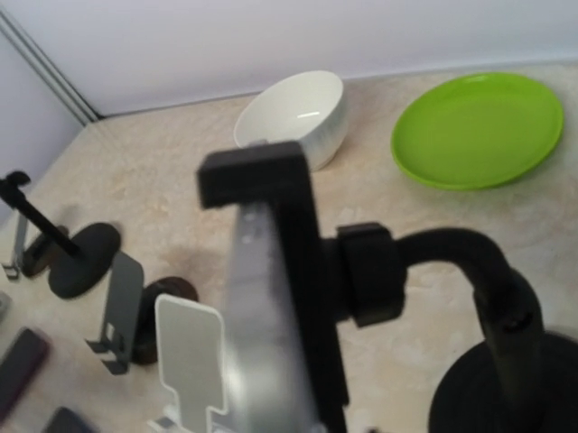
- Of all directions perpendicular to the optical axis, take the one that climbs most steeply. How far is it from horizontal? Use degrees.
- 50 deg
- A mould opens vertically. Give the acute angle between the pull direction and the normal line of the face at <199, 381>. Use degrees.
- 44 deg
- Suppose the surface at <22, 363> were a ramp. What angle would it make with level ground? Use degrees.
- 1 deg
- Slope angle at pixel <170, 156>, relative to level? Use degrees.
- 0 deg
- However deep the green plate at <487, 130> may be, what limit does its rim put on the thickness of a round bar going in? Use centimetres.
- 14 cm
